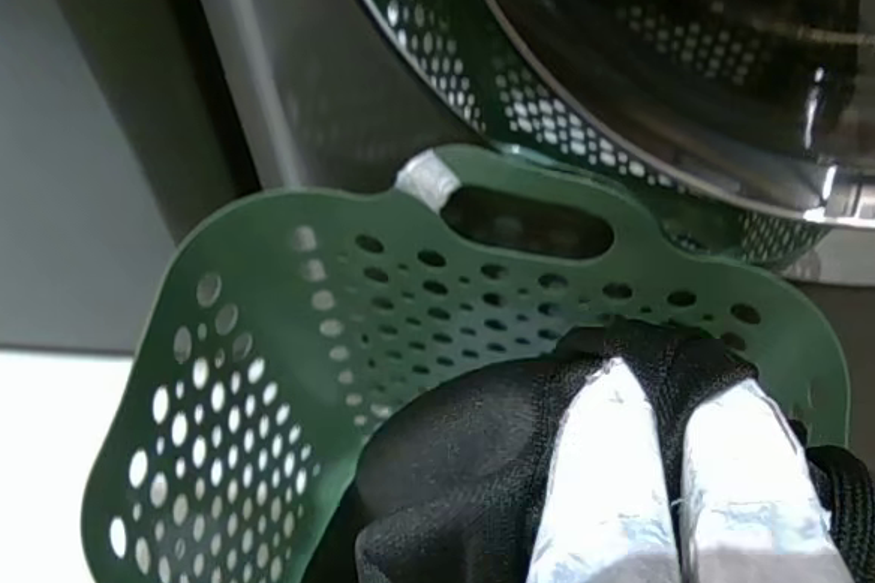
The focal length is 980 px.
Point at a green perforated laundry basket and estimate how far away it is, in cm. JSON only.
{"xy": [330, 304], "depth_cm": 64.3}
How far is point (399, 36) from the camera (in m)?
0.465
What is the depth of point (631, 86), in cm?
47.2
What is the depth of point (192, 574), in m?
0.575
